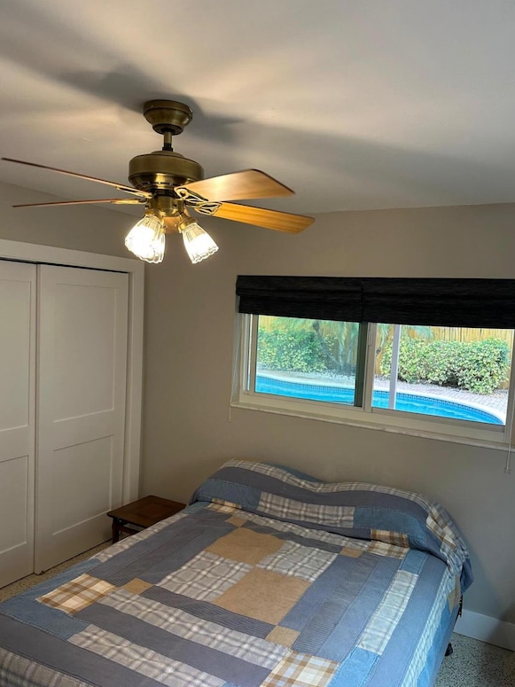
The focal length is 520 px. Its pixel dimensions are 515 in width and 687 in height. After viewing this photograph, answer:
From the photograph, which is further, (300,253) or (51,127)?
(300,253)

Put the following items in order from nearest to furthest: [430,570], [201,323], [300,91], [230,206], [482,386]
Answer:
[300,91]
[230,206]
[430,570]
[482,386]
[201,323]

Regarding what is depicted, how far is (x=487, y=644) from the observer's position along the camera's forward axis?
266 centimetres

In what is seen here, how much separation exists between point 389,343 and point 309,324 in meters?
0.53

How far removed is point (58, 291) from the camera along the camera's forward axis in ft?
10.2

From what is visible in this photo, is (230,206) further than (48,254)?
No

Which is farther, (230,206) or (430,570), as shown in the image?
(430,570)

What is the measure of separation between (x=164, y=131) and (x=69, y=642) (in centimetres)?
170

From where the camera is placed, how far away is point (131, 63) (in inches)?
50.9

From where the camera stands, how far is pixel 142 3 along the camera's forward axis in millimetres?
1044

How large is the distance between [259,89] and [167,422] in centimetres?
265

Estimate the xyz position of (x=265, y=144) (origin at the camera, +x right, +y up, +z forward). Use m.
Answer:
(0.03, 0.71, 1.87)

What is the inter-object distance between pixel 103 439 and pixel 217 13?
2975 mm

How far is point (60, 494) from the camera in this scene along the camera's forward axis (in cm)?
327

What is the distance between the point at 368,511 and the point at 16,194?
2531mm

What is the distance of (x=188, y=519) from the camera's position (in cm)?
277

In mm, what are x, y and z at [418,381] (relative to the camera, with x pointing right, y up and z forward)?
(920, -218, 2919)

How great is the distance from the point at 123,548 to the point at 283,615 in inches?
33.7

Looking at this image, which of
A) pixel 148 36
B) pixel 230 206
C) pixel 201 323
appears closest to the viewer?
pixel 148 36

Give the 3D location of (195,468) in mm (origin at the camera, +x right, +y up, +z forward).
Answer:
(-428, -864, 3549)

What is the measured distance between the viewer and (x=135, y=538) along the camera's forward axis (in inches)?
98.7

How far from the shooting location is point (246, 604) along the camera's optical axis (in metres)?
2.02

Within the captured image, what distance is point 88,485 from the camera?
3.45 metres
